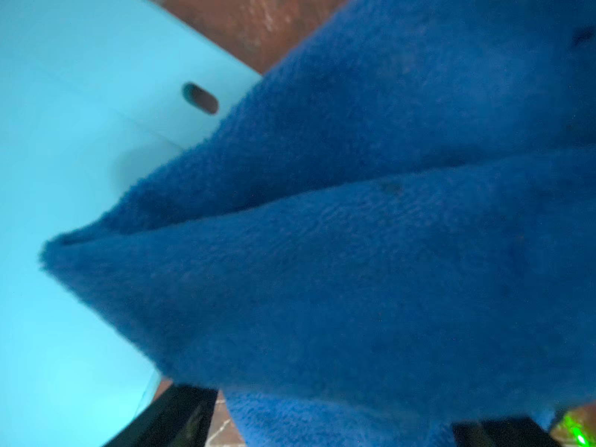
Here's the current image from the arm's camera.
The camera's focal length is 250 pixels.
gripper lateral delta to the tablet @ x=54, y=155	Left: 76 millimetres
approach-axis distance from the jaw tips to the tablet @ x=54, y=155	6 millimetres
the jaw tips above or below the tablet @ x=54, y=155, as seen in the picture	Below
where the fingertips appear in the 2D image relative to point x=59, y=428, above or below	Above
